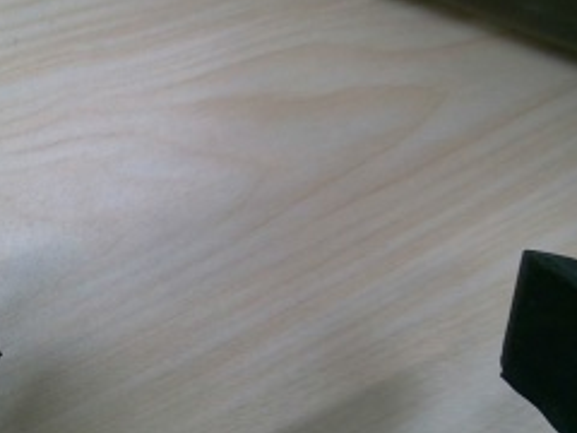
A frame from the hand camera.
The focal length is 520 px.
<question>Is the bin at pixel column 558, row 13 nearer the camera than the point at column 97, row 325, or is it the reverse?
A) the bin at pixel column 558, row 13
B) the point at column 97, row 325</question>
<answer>B)</answer>
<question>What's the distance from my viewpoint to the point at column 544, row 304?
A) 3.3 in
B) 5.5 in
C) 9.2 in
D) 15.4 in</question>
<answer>A)</answer>
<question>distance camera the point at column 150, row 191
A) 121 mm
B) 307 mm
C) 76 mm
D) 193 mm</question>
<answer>A)</answer>
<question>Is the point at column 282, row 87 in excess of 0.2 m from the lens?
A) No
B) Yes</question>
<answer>A)</answer>
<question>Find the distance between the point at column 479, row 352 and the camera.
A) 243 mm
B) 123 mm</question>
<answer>B)</answer>
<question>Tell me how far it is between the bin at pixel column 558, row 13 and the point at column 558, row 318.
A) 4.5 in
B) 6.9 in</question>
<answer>A)</answer>
